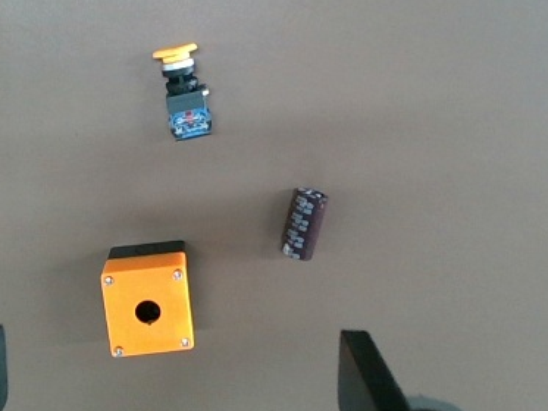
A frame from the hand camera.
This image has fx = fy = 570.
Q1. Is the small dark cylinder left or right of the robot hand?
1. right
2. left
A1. 1.

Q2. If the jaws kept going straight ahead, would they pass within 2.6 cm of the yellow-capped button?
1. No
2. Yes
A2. 1.

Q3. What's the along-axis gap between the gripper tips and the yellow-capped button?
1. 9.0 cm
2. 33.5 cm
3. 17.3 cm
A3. 2.

